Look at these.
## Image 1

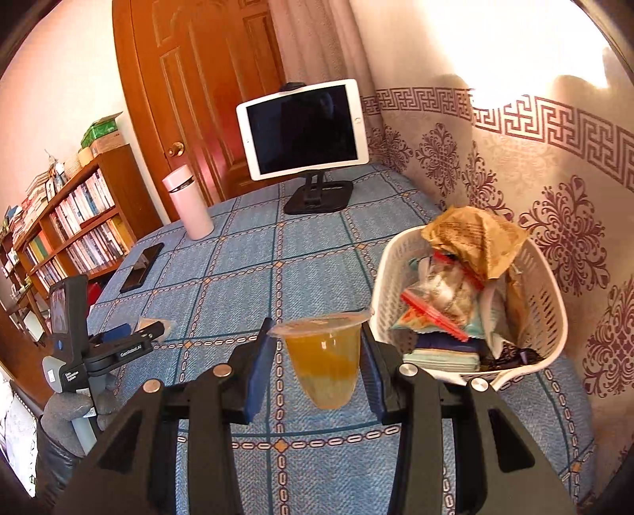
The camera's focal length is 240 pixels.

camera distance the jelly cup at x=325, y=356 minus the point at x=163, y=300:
-258 millimetres
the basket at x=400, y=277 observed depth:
241 millimetres
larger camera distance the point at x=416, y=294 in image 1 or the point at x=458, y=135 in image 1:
the point at x=458, y=135 in image 1
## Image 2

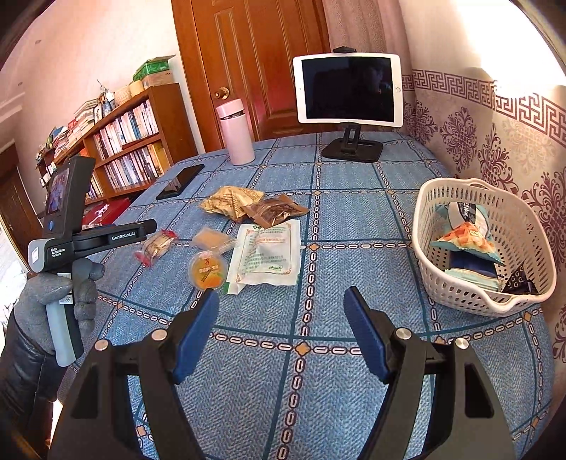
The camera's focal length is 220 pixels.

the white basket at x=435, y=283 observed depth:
136 millimetres
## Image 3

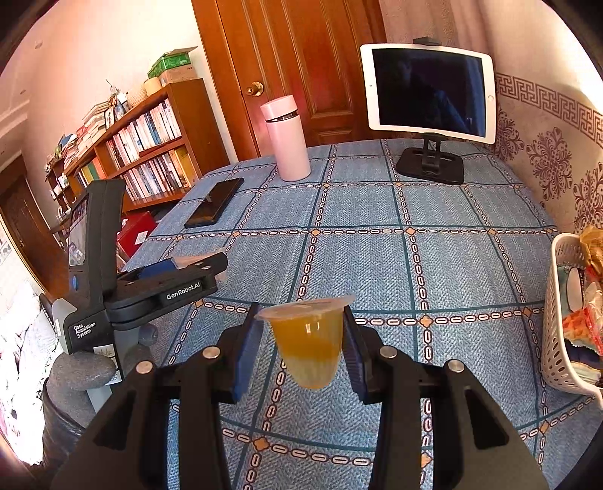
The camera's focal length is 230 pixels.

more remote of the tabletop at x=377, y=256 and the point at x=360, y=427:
the tabletop at x=377, y=256
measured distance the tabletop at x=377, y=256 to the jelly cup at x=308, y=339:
180 millimetres
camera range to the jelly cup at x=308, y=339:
99 millimetres
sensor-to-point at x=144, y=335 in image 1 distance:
202 millimetres
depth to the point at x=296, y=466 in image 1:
146 millimetres
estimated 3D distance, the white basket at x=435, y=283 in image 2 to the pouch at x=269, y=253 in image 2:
171 millimetres
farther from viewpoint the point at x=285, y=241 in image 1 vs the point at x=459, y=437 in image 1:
the point at x=285, y=241 in image 1
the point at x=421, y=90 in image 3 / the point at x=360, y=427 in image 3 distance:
450 millimetres
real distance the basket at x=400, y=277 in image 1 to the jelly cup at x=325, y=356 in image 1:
167 millimetres
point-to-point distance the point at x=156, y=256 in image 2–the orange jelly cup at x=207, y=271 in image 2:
122 millimetres
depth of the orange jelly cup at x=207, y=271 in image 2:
226 millimetres
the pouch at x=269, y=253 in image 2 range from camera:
241 millimetres
